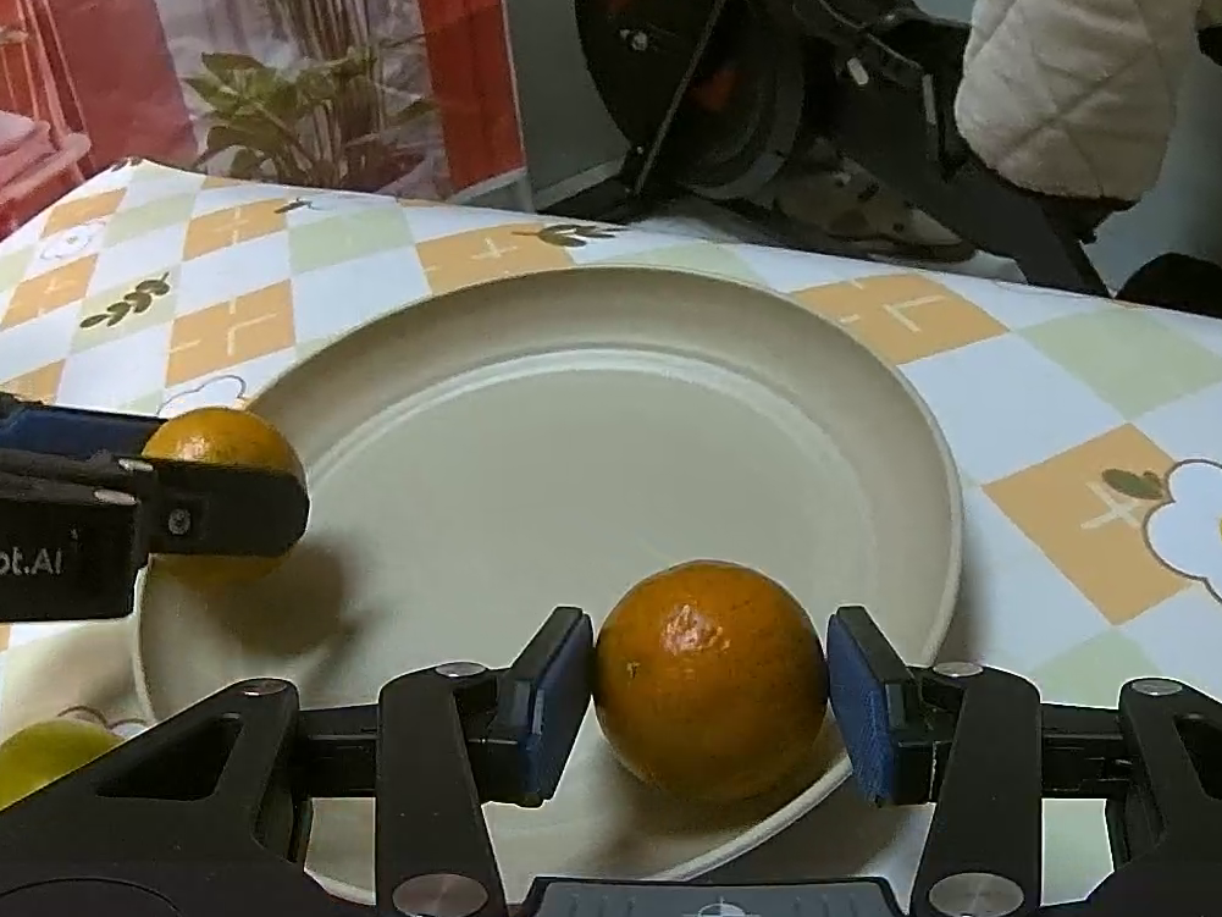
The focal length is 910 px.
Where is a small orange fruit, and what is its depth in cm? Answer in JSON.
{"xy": [707, 657], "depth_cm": 12.8}
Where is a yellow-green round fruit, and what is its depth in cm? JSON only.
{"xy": [50, 750], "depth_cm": 13.4}
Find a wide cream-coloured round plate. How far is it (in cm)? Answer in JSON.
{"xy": [510, 452], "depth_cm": 24.5}
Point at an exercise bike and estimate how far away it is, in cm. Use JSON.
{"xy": [741, 22], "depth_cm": 103.8}
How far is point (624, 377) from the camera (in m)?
0.261
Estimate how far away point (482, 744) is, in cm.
9.4
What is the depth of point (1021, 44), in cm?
55.8
